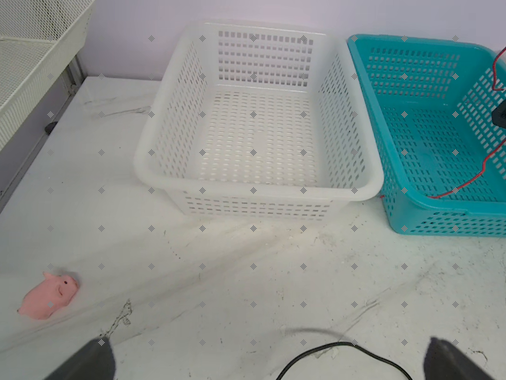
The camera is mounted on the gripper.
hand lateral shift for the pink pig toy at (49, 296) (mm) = left 215
